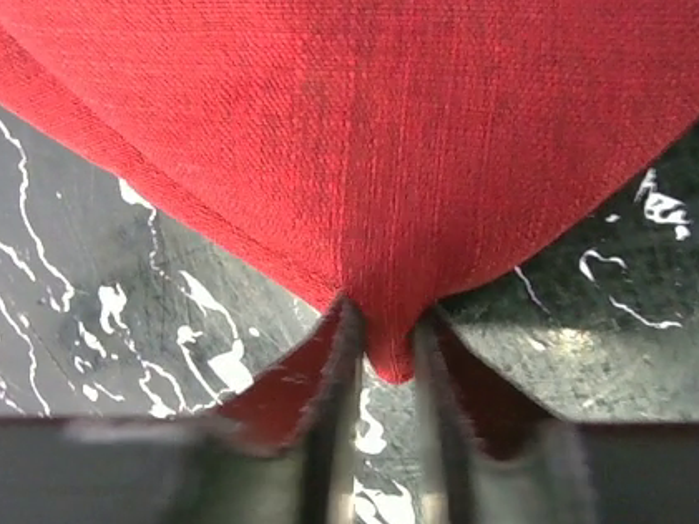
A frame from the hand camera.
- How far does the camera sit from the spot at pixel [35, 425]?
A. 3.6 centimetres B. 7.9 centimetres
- A
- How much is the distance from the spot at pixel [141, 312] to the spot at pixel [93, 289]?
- 2.0 centimetres.
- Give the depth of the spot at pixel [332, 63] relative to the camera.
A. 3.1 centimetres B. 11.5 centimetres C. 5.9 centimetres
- B
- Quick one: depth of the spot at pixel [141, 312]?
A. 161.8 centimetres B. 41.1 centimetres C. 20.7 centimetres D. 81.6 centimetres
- C
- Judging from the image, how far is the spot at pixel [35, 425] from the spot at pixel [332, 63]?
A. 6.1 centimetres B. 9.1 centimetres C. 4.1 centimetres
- B
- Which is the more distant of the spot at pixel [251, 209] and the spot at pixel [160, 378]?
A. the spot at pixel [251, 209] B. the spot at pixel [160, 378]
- B
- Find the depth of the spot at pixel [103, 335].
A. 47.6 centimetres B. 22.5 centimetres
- B
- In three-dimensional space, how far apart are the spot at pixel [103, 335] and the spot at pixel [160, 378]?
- 2.4 centimetres.
